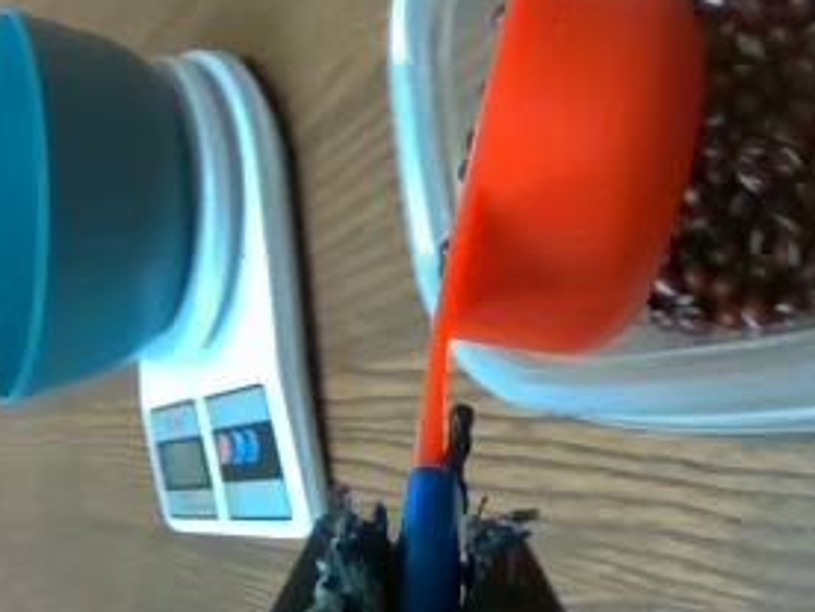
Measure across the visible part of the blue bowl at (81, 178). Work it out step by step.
Physical size ~ 13.7 cm
Edges: (78, 31), (78, 376)
Size in pixels = 376 - 31 = 345 px
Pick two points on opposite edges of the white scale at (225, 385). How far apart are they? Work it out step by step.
Physical size ~ 20.8 cm
Edges: (185, 55), (243, 534)
Size in pixels = sqrt((243 - 185)**2 + (534 - 55)**2) = 482 px
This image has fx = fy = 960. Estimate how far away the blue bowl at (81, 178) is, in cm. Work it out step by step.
Depth = focal length * physical size / size in pixels = 960 * 13.7 / 345 = 38.1 cm
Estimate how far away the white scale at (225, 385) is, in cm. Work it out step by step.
Depth = focal length * physical size / size in pixels = 960 * 20.8 / 482 = 41.4 cm
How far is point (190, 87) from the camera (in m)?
0.406
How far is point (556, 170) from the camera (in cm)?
12.8
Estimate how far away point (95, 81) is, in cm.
36.9
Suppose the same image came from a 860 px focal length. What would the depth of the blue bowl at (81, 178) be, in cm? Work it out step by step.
Depth = focal length * physical size / size in pixels = 860 * 13.7 / 345 = 34.2 cm
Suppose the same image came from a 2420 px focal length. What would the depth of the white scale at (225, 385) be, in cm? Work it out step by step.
Depth = focal length * physical size / size in pixels = 2420 * 20.8 / 482 = 104.4 cm
